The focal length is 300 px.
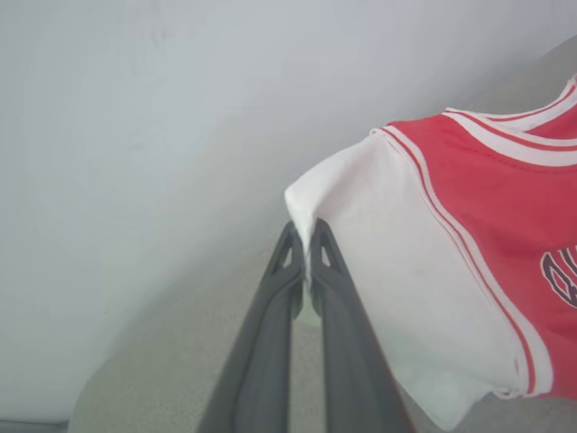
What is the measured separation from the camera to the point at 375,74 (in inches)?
17.51

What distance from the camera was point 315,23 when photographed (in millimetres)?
372

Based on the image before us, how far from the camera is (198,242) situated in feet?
1.82

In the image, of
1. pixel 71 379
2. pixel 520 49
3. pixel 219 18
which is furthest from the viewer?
pixel 71 379

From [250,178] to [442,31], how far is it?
0.39 m

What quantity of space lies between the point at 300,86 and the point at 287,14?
0.305ft

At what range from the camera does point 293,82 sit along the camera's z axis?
415 millimetres

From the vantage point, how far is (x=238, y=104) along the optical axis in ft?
1.35

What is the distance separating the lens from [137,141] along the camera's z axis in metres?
0.41

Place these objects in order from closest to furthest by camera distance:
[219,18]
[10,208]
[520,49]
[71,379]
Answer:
1. [219,18]
2. [10,208]
3. [520,49]
4. [71,379]

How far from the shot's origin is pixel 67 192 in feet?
1.38

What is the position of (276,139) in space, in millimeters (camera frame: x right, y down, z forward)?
(-20, -123, 467)

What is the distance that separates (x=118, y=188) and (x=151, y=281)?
0.22 metres

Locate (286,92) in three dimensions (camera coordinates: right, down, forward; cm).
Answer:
(-0.4, -17.9, 42.2)

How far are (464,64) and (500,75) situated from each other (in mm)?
110

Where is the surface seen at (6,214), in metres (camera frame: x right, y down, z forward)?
(-0.381, -0.002, 0.414)

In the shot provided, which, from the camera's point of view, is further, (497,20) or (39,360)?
(39,360)

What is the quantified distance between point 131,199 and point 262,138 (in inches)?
8.56

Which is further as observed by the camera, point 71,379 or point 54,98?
point 71,379

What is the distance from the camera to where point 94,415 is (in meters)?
0.37

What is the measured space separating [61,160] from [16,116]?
0.218 feet

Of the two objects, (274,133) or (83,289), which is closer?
(274,133)

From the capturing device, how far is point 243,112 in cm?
42.2
